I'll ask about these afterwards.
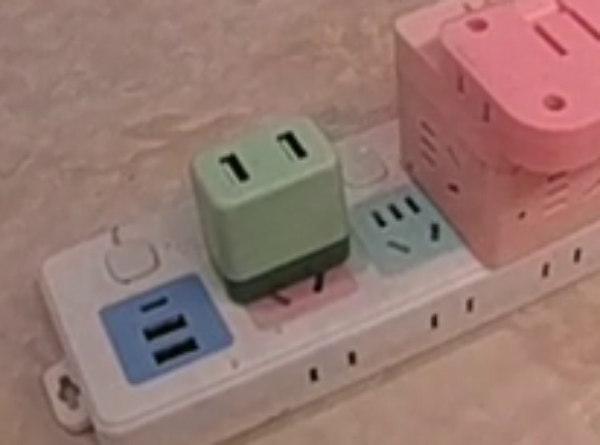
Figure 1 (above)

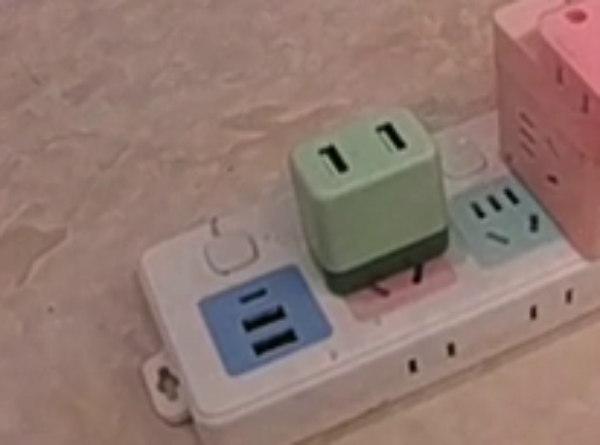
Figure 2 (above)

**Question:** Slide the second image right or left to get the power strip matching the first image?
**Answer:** Left

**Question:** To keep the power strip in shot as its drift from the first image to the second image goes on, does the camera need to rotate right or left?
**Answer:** Right

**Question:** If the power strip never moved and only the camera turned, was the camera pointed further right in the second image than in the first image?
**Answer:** No

